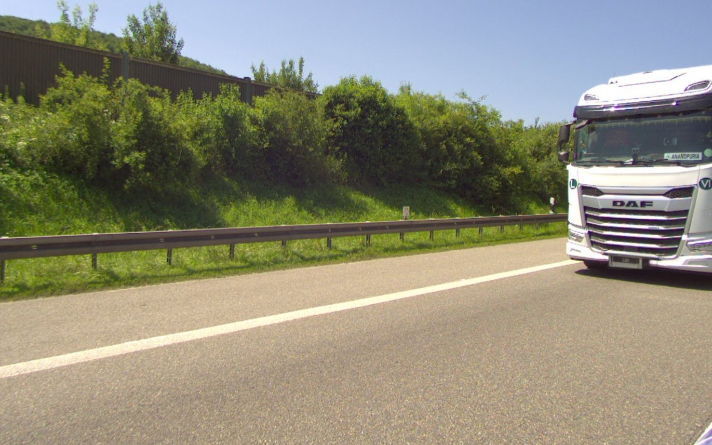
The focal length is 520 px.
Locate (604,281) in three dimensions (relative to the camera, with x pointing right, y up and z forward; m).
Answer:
(4.11, -0.93, 9.24)

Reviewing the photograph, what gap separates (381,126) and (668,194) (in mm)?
11314

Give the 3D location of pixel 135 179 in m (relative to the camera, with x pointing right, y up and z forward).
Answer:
(-5.15, 0.95, 11.49)

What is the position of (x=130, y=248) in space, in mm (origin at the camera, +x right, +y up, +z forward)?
(-3662, -413, 8031)

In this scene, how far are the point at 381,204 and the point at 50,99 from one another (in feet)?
36.2

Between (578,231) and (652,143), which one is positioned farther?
(652,143)

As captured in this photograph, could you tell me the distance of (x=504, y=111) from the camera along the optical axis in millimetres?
23817

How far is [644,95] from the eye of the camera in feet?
31.7

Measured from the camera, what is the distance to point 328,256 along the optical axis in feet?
36.3

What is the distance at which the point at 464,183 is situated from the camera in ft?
77.3

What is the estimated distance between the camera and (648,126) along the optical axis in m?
11.6

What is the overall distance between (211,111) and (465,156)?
39.3ft

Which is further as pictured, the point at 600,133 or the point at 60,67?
the point at 60,67

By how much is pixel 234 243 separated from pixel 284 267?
1.10 metres

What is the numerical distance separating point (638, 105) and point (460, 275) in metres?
4.28

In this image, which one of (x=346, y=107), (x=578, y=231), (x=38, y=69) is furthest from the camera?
(x=346, y=107)

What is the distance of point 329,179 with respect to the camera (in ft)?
58.3

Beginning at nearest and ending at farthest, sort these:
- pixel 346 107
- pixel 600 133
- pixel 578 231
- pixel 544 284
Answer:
pixel 544 284, pixel 578 231, pixel 600 133, pixel 346 107

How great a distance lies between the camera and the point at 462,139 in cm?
2262

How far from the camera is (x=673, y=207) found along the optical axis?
30.4 feet

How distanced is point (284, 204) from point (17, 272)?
27.8ft

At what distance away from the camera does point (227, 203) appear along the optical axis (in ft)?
45.3

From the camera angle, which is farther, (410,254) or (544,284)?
(410,254)
